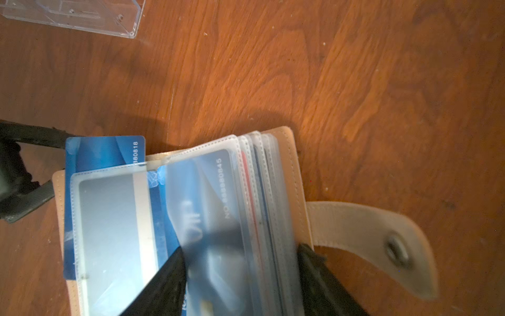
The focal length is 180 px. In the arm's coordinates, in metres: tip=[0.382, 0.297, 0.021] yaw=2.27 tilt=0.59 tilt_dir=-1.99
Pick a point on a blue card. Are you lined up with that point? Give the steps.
Blue card: pixel (92, 153)
Going straight down, the gripper lands at: (244, 256)
Gap right in the image ≈ -0.080 m
Gap up in the image ≈ 0.051 m
Image right, in the arm's axes = (cos(yaw), sin(yaw)) = (cos(2.27), sin(2.27)) = (-0.644, 0.765)
Image up, in the arm's axes = (-sin(yaw), cos(yaw)) = (-0.765, -0.644)
Move = gap right · image right + gap up · image up = -0.080 · (-0.644, 0.765) + 0.051 · (-0.765, -0.644) = (0.013, -0.094) m
New position = tip + move = (0.382, 0.297) + (0.013, -0.094) = (0.395, 0.203) m
Length of the move = √(0.013² + (-0.094)²) = 0.095 m
Lined up (within 0.02 m)? 0.095 ≥ 0.02, so no
